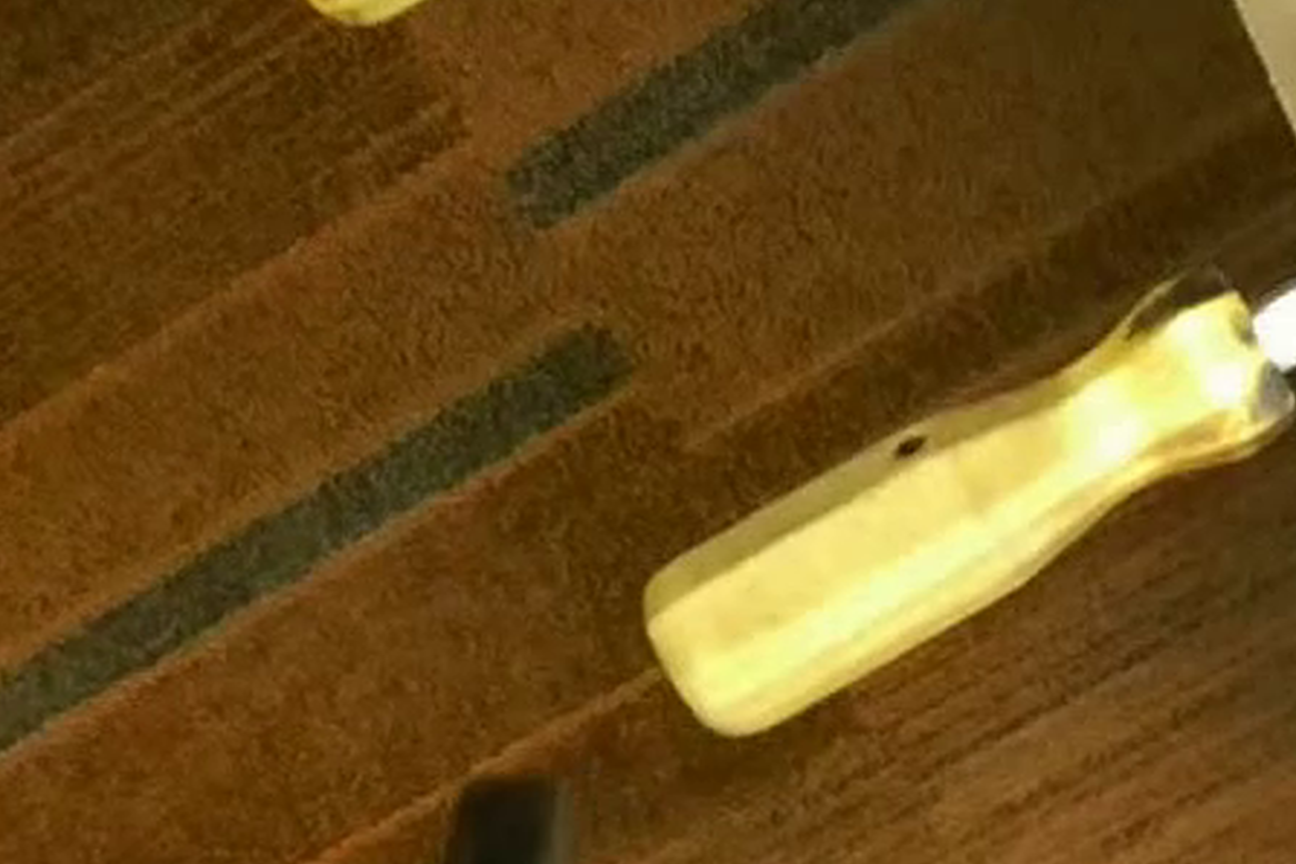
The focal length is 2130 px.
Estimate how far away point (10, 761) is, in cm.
124.4
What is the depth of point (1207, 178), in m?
1.224
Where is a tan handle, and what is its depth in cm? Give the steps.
Position in the image: (926, 529)
Edge pixels: (671, 672), (1256, 346)
Span in the image = √((1256 - 671)² + (672 - 346)²) = 670 px
Physical span ≈ 12.3 cm
Depth = focal length · physical span / span in the image = 2130 · 12.3 / 670 = 39.1 cm
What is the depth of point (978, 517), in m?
0.390
